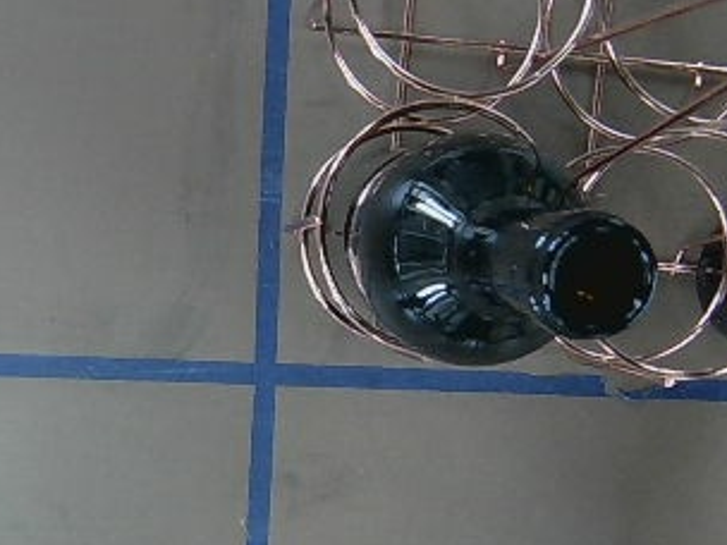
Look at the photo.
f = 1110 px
The z-distance from the camera to point (398, 175) is 345 mm.
Depth-wise, of point (462, 331) and point (37, 316), the nearer is point (462, 331).
Along the camera's viewing axis, point (53, 479) is 475 mm out.
Straight-line distance, point (462, 331) to point (37, 316): 220 mm.
Judging by eye, point (553, 256) is 247 mm from the camera.
The image puts point (194, 493) at a depth of 484 mm.
Between point (398, 438) and point (398, 175), the distance is 185 mm.
